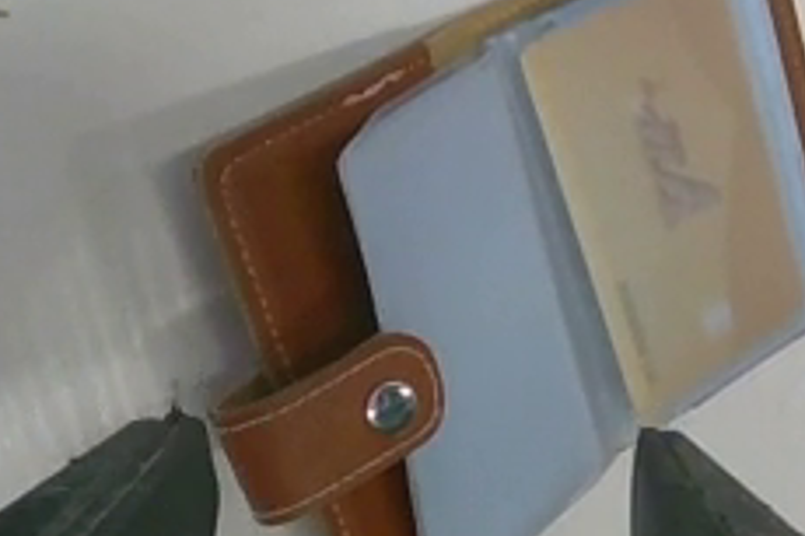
**Turning the image 90 degrees counterclockwise, in which half would the gold credit card at (642,96) land, bottom or top?**
top

**Swinging the camera left or right would put the gold credit card at (642,96) closer to the centre of view. Which is it?**
right

